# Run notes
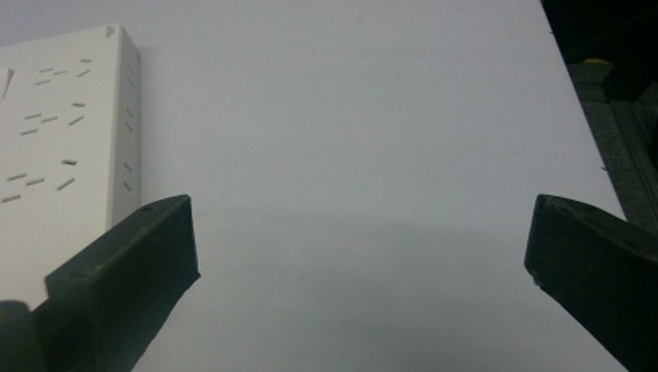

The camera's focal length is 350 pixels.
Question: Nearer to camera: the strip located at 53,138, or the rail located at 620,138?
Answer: The strip.

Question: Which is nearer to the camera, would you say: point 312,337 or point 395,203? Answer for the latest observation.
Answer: Point 312,337.

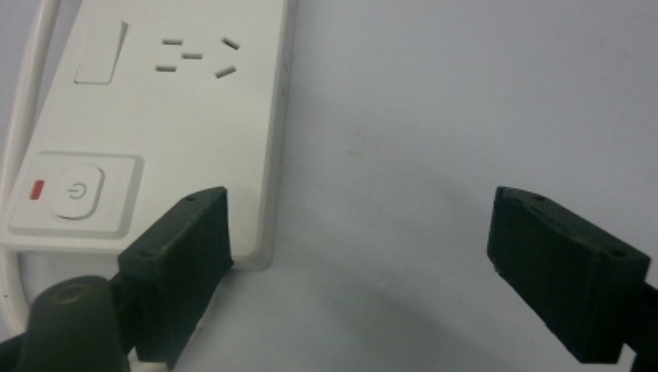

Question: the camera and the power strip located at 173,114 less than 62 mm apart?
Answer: No.

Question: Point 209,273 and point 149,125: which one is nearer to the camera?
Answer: Point 209,273.

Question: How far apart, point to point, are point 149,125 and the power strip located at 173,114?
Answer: 9 mm.

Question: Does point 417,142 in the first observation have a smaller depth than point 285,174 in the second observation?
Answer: No.

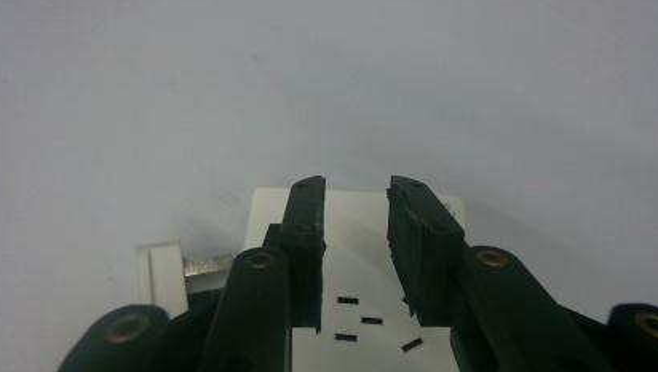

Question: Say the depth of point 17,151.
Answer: 191 mm.

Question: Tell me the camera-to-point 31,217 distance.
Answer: 178 mm.

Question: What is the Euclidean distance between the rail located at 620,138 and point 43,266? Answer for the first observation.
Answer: 1201 mm.

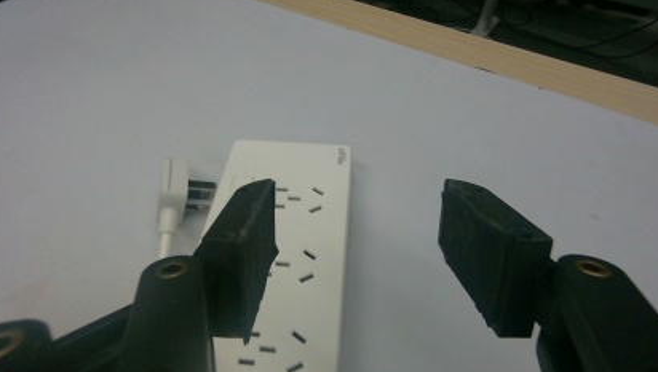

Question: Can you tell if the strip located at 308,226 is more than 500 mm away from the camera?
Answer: No.

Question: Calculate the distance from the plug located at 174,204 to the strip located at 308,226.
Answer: 85 mm.

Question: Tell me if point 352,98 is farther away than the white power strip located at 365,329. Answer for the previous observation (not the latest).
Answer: Yes.

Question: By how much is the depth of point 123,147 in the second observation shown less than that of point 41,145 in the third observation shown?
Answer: 66 mm.

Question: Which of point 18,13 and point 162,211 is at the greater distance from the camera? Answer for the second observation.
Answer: Point 18,13.

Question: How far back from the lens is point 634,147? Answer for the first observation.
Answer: 901 mm.

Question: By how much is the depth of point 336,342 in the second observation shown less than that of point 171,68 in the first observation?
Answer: 122 mm.

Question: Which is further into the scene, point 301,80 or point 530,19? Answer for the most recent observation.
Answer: Point 530,19.

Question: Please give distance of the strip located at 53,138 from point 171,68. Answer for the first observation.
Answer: 98 mm.

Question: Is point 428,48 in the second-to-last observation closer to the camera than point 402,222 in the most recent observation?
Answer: Yes.

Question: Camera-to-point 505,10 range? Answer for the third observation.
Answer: 178 mm.

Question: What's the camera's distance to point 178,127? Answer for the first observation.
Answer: 213 mm.

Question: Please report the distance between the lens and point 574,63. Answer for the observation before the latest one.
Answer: 166 mm.

